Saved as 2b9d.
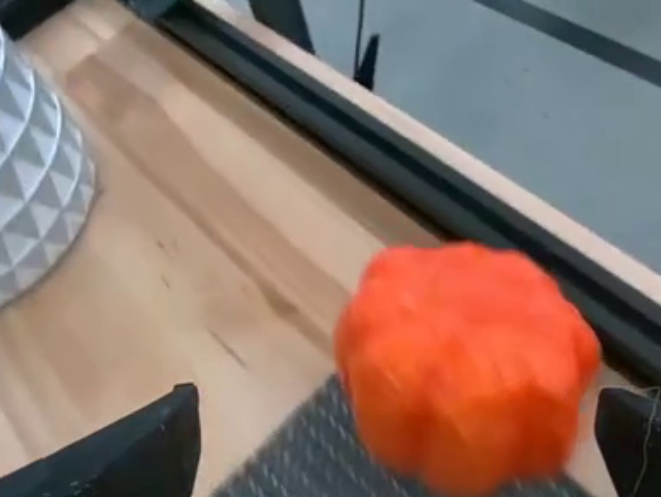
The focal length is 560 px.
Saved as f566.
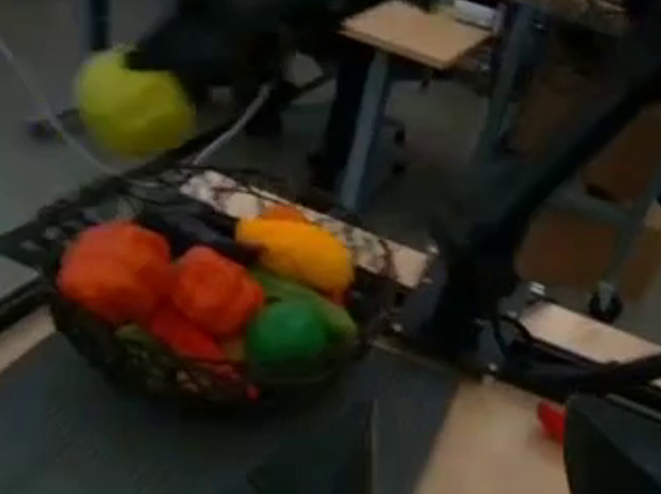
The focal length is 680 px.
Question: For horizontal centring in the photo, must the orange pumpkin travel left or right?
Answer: Right

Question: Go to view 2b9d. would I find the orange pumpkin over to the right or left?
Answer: Right

